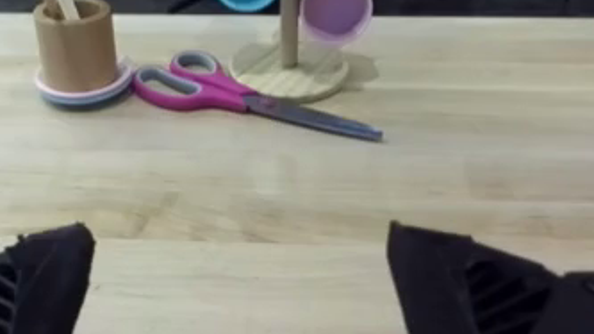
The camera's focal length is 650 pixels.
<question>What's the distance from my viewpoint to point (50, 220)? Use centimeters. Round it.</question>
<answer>Approx. 40 centimeters.</answer>
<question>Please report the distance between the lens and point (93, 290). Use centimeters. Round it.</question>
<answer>Approx. 36 centimeters.</answer>
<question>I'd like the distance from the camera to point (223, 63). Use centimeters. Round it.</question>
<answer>Approx. 57 centimeters.</answer>
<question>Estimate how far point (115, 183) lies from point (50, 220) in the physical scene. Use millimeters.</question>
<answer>Approx. 51 millimeters.</answer>
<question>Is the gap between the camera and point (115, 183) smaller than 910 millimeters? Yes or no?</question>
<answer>Yes.</answer>
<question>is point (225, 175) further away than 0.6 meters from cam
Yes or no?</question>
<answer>No.</answer>
